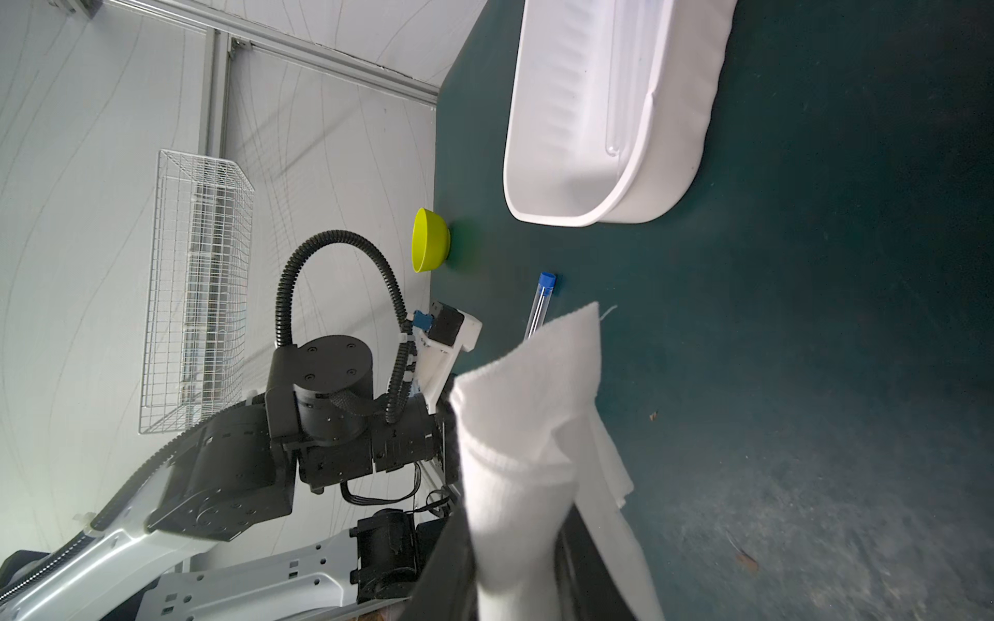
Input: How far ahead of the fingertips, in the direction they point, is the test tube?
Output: 25 centimeters.
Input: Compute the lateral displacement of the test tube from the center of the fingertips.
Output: For the test tube: 4 centimeters right.
